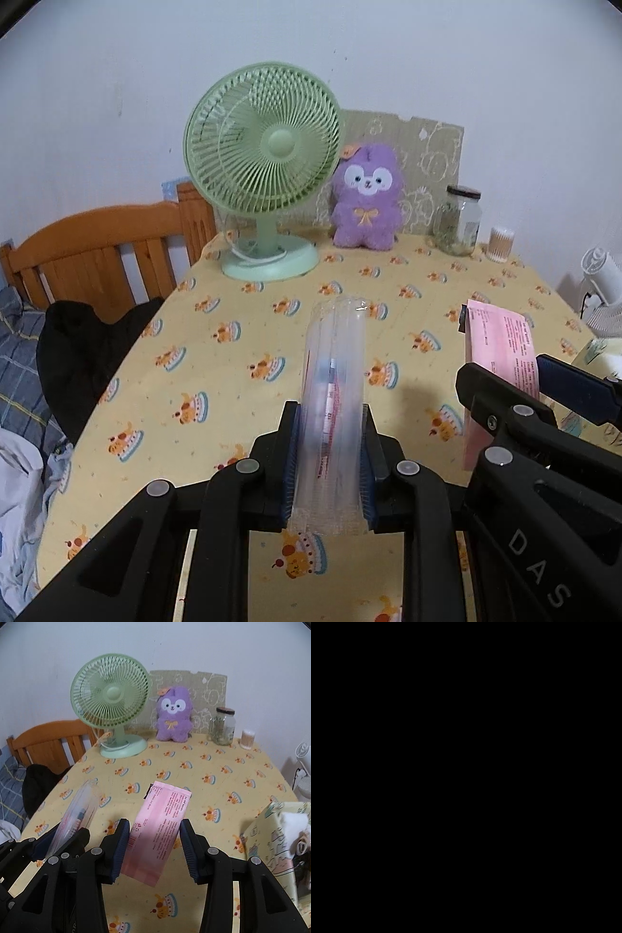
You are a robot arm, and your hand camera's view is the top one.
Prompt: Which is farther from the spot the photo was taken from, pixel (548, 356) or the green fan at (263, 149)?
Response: the green fan at (263, 149)

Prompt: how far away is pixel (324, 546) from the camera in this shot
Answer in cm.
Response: 14.9 cm

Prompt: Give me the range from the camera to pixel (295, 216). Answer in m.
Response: 0.638 m

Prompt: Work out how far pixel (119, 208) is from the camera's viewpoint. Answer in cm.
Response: 58.8 cm

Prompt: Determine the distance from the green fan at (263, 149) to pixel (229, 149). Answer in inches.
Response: 1.6 in

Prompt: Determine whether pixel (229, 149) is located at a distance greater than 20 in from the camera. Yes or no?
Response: no

